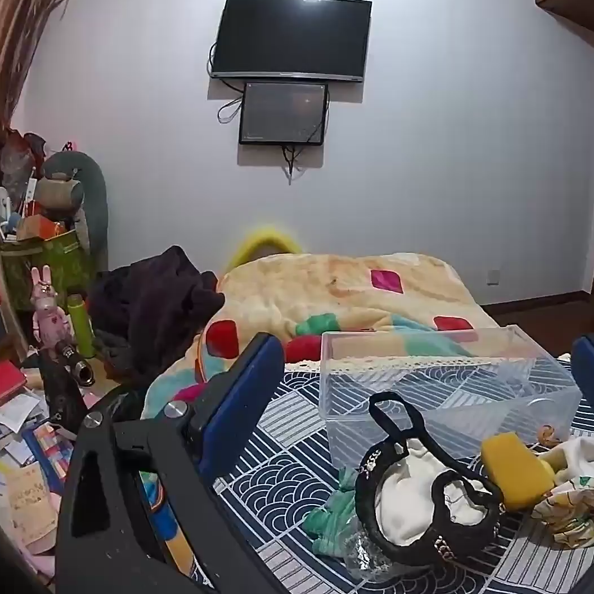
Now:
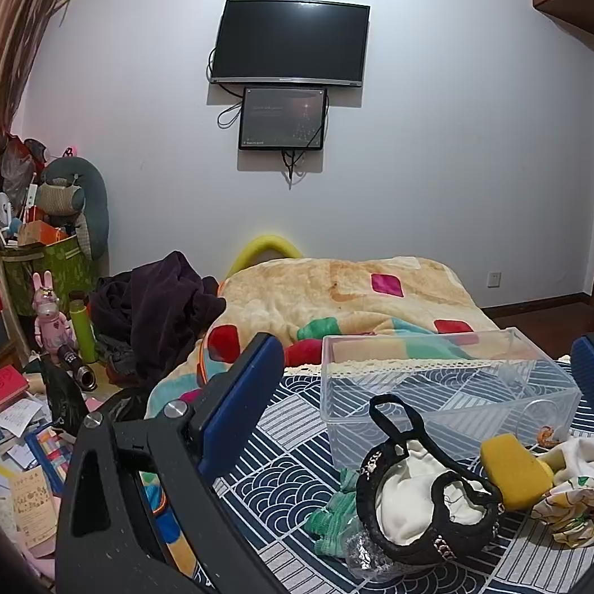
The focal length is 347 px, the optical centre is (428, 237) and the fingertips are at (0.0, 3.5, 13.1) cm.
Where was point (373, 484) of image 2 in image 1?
[372, 483]
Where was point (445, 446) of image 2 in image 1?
[445, 445]
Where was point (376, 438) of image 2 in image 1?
[375, 436]
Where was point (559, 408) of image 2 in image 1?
[559, 406]
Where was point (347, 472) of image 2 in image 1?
[346, 470]
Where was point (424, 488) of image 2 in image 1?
[424, 487]
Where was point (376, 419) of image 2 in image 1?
[375, 417]
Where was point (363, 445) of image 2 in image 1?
[362, 443]
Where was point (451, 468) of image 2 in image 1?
[452, 467]
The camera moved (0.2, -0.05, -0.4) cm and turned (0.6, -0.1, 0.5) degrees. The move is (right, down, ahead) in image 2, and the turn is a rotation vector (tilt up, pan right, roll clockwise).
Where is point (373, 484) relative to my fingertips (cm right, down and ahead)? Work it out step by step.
In image 1: (372, 483)
Lens distortion: too large to triangulate
Estimated depth ≈ 19.7 cm
Right of the camera ≈ -3.9 cm
Down from the camera ≈ 17.4 cm
From the fingertips = (right, down, depth) − fingertips = (-3.9, 17.4, 19.7) − (0.0, 3.5, 13.1) = (-3.9, 13.9, 6.6) cm
Would the fingertips close on that exact spot? no
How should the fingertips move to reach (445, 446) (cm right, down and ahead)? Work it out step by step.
In image 1: (445, 445)
Lens distortion: too large to triangulate
Estimated depth ≈ 28.0 cm
Right of the camera ≈ 1.5 cm
Down from the camera ≈ 19.5 cm
From the fingertips = (right, down, depth) − fingertips = (1.5, 19.5, 28.0) − (0.0, 3.5, 13.1) = (1.5, 16.0, 14.9) cm
Would the fingertips close on that exact spot? no
